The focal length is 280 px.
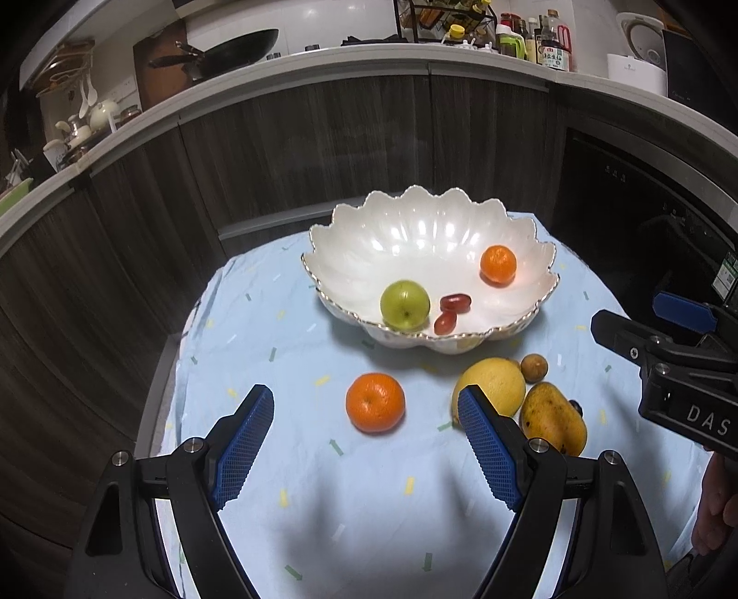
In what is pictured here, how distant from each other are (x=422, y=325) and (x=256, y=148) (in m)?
0.55

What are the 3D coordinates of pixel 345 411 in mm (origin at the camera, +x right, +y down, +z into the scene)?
(-17, 83, 231)

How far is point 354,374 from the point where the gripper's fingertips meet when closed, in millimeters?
128

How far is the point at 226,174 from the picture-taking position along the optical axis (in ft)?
1.83

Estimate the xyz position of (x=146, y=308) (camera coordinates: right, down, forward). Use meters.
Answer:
(-0.758, -0.018, 0.766)

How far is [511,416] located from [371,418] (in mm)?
107

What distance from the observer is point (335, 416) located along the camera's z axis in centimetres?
22.7

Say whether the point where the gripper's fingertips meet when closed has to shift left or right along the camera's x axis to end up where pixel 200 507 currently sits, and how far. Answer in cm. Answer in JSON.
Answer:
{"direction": "left", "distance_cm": 3.9}

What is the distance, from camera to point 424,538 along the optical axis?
0.15m

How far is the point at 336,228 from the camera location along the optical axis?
35.3cm

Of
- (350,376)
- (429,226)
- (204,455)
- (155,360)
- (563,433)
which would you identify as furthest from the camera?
(155,360)

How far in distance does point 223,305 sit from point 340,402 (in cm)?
21.4

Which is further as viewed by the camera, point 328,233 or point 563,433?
point 328,233

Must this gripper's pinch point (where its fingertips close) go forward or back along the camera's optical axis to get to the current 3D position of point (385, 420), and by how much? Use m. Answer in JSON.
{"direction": "forward", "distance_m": 0.068}

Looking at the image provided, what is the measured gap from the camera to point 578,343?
0.24 metres

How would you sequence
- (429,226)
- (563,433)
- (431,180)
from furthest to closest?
(431,180), (429,226), (563,433)

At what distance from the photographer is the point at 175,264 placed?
694mm

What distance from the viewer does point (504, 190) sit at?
0.68m

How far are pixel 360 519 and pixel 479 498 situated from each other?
0.09 meters

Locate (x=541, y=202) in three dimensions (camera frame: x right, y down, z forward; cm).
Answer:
(54.2, -34.7, 70.5)

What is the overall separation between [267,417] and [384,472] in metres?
0.13

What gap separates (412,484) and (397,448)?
0.104 feet

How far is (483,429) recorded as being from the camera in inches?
3.38

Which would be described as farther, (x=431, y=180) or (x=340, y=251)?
(x=431, y=180)

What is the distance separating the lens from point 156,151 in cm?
46.0

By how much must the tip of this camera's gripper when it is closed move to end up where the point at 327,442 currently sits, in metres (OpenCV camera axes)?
(-0.031, 0.068, 0.080)

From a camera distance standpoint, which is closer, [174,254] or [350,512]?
[350,512]
